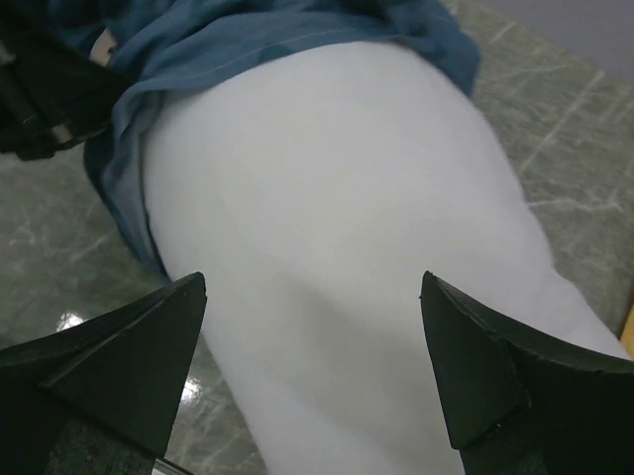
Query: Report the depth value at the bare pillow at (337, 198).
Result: The z-distance from the camera to the bare pillow at (337, 198) is 9.5 inches.
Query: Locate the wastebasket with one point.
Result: I'd need a view that shows the wastebasket, and this one doesn't.
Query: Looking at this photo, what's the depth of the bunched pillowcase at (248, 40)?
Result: The distance from the camera to the bunched pillowcase at (248, 40) is 9.9 inches.
